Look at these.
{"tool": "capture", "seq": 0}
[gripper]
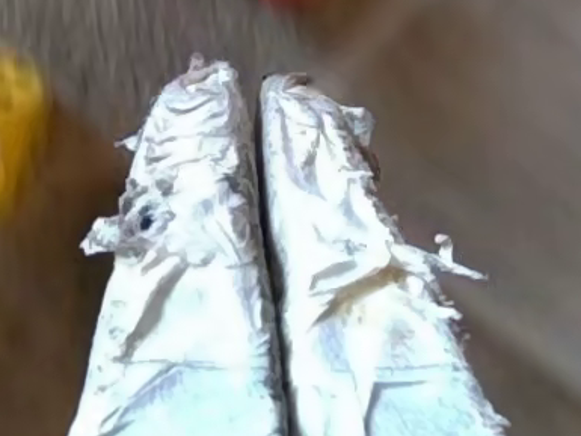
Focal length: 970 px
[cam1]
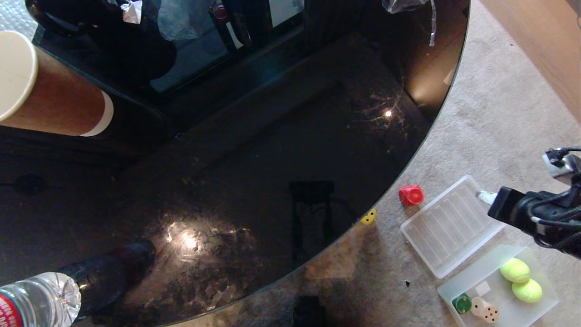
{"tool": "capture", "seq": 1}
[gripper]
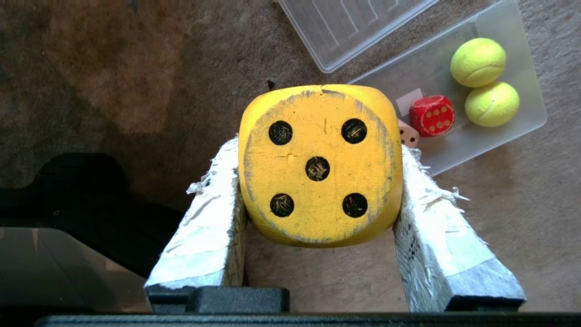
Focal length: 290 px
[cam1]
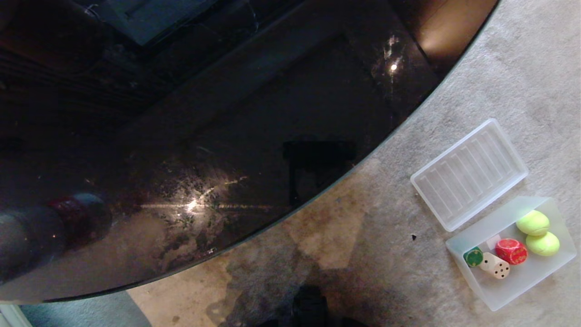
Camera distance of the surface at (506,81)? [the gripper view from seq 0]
About 372 mm.
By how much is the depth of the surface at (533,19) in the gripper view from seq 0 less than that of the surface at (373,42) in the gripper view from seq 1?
70 mm.
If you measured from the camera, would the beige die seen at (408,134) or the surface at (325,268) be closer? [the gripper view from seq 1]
The beige die seen at (408,134).
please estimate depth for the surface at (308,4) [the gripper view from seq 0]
About 367 mm.
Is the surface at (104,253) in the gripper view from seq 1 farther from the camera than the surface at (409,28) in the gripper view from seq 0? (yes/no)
No.
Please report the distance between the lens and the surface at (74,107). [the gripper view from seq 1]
About 476 mm.
